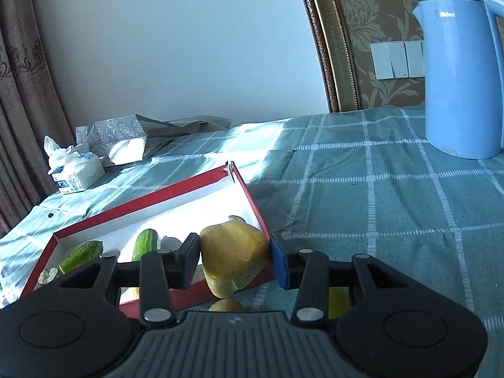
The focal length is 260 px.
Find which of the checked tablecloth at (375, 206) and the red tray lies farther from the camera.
red tray
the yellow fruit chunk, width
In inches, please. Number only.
1.4
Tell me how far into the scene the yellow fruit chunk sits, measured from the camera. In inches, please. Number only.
4.7
